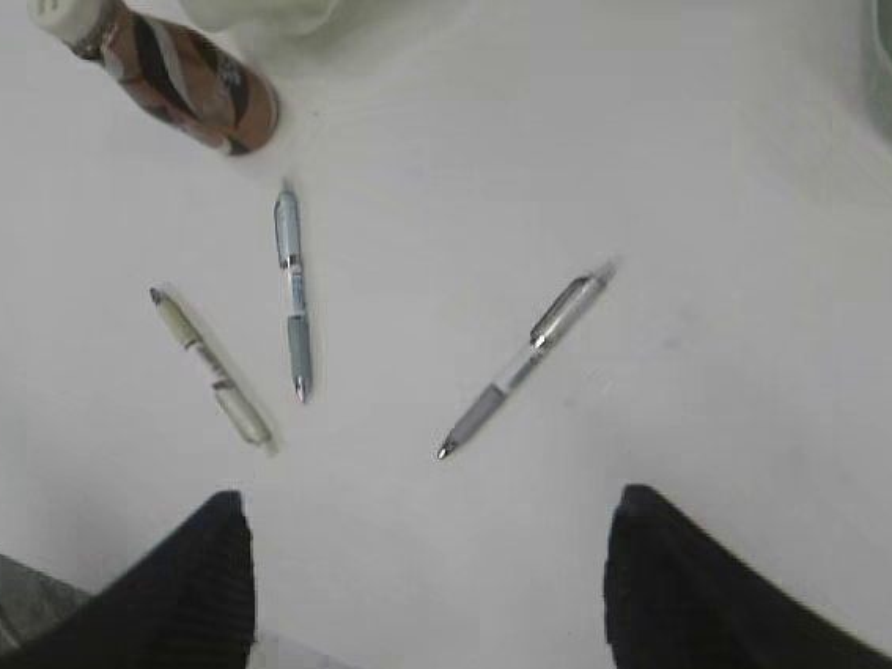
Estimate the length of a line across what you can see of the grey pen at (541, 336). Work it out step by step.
Physical size ~ 14.8 cm
Edges: (437, 456), (608, 261)
Apparent size = sqrt((608 - 437)**2 + (456 - 261)**2) = 259 px
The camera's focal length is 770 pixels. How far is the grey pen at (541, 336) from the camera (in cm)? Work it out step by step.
Depth = focal length * physical size / apparent size = 770 * 14.8 / 259 = 44.0 cm
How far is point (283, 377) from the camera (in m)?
0.50
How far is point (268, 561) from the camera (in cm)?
49.1
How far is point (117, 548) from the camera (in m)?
0.53
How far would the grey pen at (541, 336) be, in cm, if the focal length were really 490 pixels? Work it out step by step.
Depth = focal length * physical size / apparent size = 490 * 14.8 / 259 = 28.0 cm
